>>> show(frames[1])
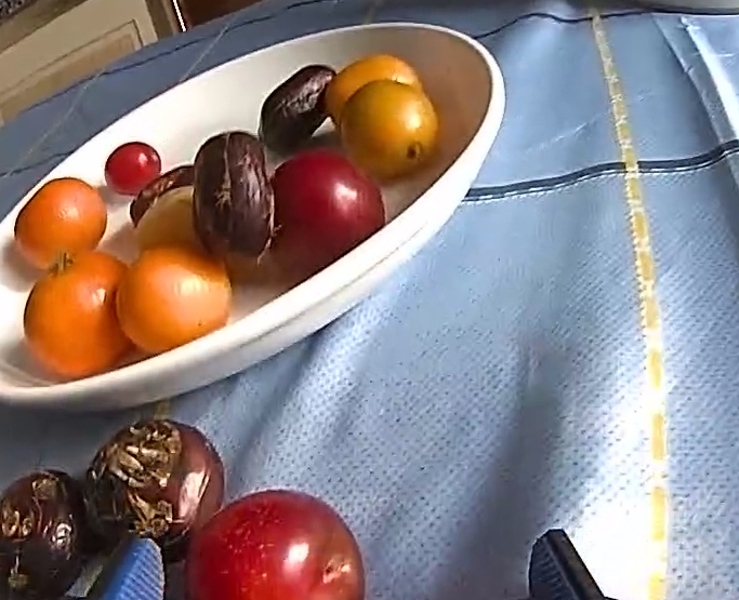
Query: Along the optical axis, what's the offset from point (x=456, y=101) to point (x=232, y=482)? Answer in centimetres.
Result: Approximately -7.4 cm.
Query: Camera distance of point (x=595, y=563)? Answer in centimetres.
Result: Roughly 12.8 cm.
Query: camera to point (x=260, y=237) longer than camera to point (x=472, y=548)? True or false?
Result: True.
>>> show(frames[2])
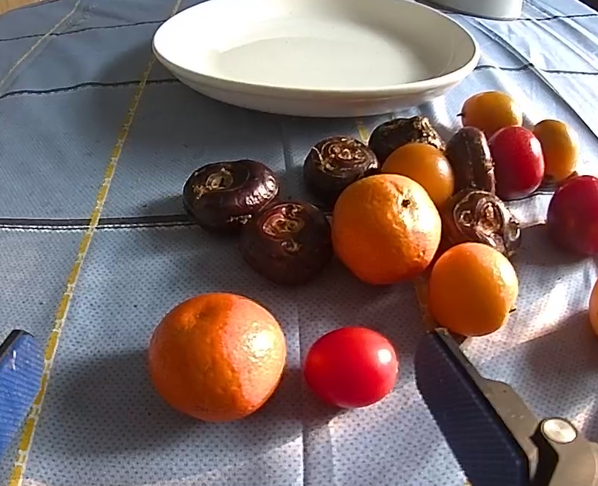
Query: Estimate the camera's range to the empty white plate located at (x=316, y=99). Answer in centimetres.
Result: That's 24.5 cm.
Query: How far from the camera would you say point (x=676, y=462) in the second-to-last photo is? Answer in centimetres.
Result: About 14.0 cm from the camera.
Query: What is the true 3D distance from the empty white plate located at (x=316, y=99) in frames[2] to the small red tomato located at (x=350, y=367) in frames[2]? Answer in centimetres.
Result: The distance is about 15.6 cm.
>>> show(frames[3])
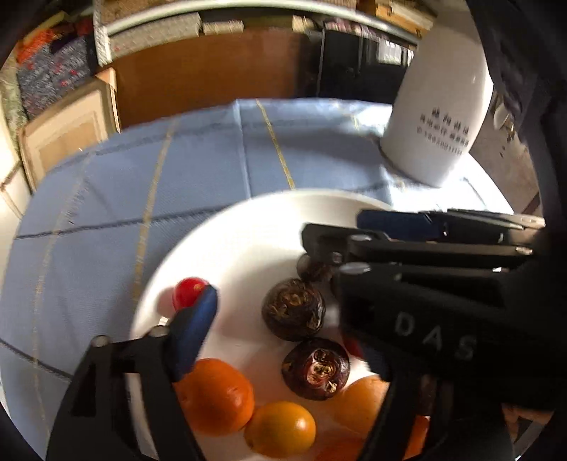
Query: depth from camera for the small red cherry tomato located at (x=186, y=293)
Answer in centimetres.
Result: 11.8 cm or so.
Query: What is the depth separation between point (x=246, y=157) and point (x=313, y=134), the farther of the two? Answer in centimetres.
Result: Looks like 4.4 cm.
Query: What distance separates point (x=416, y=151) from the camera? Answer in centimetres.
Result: 24.3 cm, roughly.
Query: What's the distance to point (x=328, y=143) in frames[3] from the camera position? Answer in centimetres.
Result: Around 28.9 cm.
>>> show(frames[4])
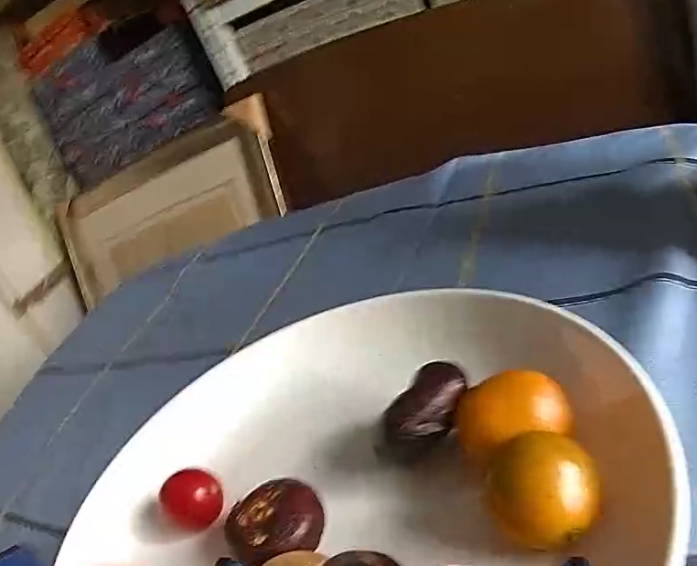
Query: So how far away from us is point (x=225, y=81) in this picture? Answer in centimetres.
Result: 117.4 cm, roughly.
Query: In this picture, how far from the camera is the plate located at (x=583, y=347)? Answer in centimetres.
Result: Approximately 20.3 cm.
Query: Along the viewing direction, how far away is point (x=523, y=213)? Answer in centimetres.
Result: 39.7 cm from the camera.
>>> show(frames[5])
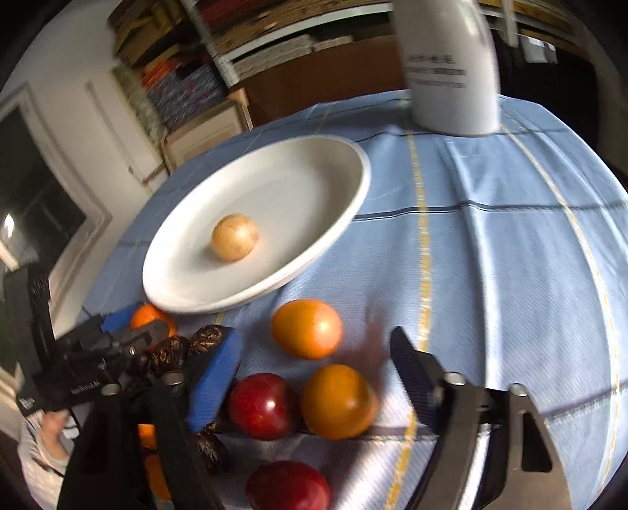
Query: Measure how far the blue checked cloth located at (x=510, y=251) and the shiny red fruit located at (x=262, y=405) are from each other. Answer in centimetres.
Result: About 18.3 cm apart.
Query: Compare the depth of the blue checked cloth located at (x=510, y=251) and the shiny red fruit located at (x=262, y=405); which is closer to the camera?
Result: The shiny red fruit is nearer the lens.
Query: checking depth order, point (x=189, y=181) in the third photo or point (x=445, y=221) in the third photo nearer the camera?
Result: I'd say point (x=445, y=221) in the third photo.
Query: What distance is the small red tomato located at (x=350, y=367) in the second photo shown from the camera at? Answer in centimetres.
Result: Roughly 14.5 cm.
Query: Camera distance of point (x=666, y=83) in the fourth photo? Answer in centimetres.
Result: Close to 87.0 cm.
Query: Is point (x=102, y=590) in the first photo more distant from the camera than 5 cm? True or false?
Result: True.
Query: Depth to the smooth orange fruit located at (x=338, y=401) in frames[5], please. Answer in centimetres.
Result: That's 9.1 cm.
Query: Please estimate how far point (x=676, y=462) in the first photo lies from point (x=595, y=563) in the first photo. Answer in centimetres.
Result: Roughly 3.2 cm.
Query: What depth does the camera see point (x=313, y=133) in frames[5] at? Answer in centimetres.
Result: Looks like 37.3 cm.
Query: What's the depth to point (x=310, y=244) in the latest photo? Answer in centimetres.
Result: About 18.9 cm from the camera.
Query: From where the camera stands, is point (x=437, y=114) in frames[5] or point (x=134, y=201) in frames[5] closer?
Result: Point (x=437, y=114) in frames[5], by the look of it.
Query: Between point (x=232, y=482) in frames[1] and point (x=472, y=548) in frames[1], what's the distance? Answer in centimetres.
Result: I'd say 7.3 cm.
